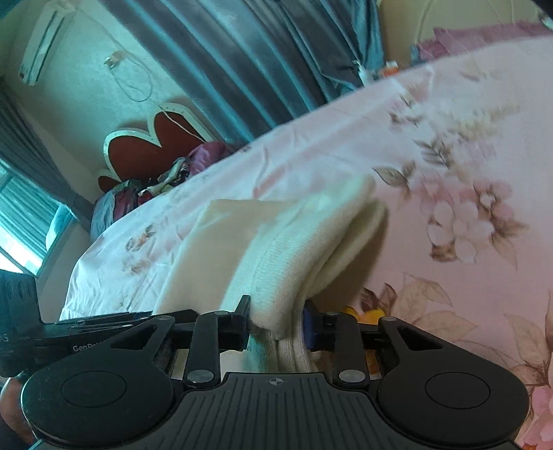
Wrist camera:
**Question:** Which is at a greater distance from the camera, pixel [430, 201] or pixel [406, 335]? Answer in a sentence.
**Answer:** Pixel [430, 201] sits farther back.

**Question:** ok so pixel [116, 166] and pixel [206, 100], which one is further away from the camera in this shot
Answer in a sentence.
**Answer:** Pixel [116, 166] is further away.

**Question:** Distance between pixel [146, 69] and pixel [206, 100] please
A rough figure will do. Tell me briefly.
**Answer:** Around 0.5 m.

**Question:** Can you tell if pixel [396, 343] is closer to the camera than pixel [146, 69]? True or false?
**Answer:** True

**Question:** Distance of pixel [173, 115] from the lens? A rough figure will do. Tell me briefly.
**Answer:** Maybe 1.6 m.

